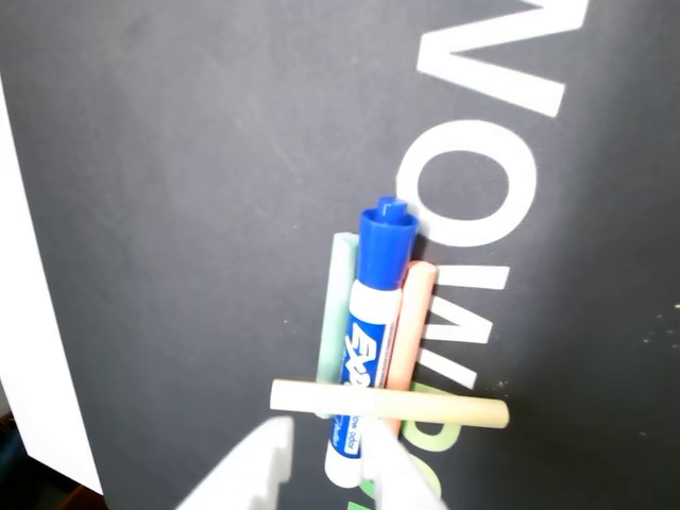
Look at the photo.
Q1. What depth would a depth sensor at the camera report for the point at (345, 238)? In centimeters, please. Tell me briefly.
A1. Depth: 12.4 cm.

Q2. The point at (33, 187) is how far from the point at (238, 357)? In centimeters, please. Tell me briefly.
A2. Estimated: 12.5 cm.

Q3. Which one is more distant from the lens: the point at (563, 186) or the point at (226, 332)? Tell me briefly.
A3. The point at (226, 332), it's more distant.

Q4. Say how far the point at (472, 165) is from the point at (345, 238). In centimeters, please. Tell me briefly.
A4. 4.5 cm

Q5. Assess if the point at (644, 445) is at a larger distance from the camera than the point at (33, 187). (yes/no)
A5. No

